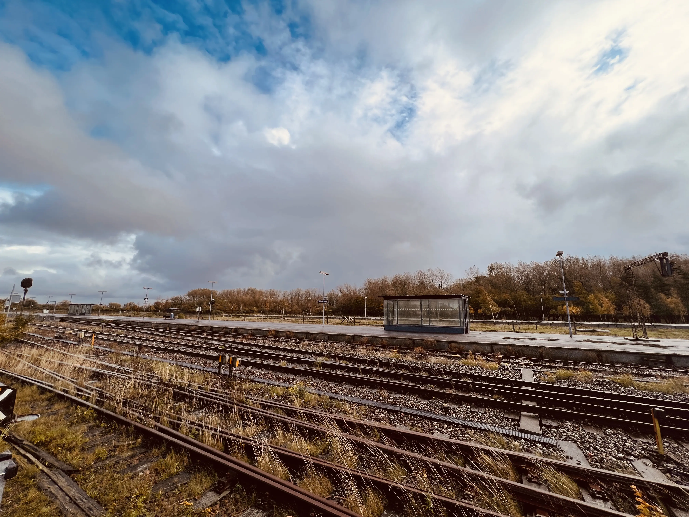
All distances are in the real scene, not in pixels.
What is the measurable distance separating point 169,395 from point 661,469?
1114 cm

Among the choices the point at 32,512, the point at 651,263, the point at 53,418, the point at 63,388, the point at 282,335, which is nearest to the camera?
the point at 32,512

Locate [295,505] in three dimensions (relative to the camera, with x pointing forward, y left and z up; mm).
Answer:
(4027, 655, -3311)

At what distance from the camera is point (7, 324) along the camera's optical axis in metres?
23.7

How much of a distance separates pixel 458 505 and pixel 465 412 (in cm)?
465

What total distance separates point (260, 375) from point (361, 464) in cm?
776

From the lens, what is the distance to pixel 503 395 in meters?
9.71

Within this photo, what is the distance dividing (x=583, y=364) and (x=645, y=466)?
40.4 ft

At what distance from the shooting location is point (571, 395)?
30.2ft

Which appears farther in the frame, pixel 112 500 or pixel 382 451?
pixel 382 451

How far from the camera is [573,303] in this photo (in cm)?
5488

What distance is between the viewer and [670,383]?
36.5 feet

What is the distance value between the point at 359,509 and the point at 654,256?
2846 cm

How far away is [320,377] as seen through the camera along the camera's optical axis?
38.1ft

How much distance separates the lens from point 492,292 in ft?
218

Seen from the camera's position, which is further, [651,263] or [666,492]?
[651,263]

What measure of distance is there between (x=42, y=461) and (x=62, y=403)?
156 inches

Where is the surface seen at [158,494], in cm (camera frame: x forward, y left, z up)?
(426, 264, -335)

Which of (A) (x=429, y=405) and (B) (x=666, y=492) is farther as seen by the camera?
(A) (x=429, y=405)

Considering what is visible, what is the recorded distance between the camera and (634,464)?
18.5 feet

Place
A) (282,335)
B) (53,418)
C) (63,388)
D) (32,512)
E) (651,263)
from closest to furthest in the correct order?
(32,512), (53,418), (63,388), (282,335), (651,263)

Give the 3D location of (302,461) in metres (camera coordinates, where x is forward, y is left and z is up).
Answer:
(5.05, 0.70, -3.42)

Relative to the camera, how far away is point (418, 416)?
7.67 meters
